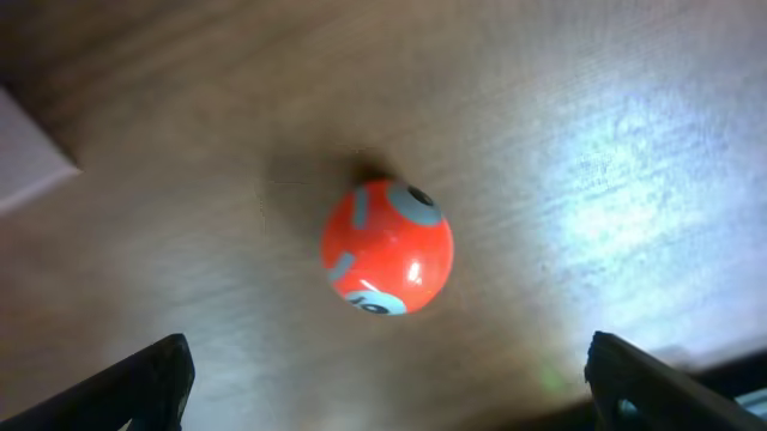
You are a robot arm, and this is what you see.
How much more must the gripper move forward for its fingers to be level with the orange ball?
Roughly 5.9 cm.
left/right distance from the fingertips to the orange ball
Right by 0.3 cm.
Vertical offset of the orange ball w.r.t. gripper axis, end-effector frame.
Up by 0.1 cm.
